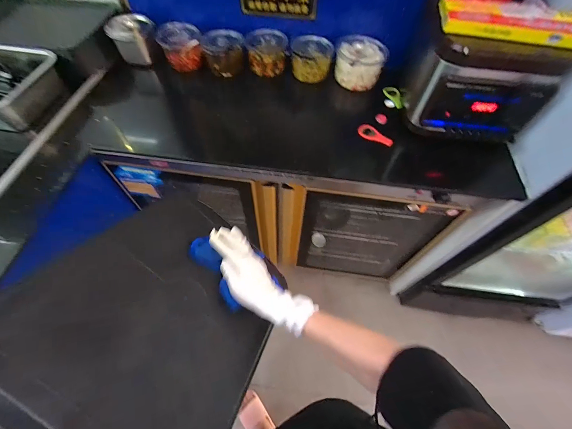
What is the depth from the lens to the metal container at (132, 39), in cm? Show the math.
Opposite edges: (130, 13), (130, 64)
Physical size parallel to the image plane ~ 16.6 cm
Size in the image = 64 - 13 = 51 px
Focal length ~ 270 px
Depth = focal length * physical size / size in the image = 270 * 16.6 / 51 = 87.9 cm
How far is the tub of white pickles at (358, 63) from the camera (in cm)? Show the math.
Opposite edges: (361, 35), (361, 92)
Physical size parallel to the image plane ~ 17.6 cm
Size in the image = 92 - 35 = 57 px
Depth = focal length * physical size / size in the image = 270 * 17.6 / 57 = 83.4 cm
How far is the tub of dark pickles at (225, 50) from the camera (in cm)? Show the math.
Opposite edges: (223, 29), (223, 77)
Physical size parallel to the image plane ~ 15.4 cm
Size in the image = 77 - 29 = 48 px
Depth = focal length * physical size / size in the image = 270 * 15.4 / 48 = 86.6 cm
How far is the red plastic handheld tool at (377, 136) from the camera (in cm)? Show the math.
Opposite edges: (358, 127), (392, 144)
Physical size parallel to the image plane ~ 10.6 cm
Size in the image = sqrt((392 - 358)**2 + (144 - 127)**2) = 38 px
Depth = focal length * physical size / size in the image = 270 * 10.6 / 38 = 75.3 cm
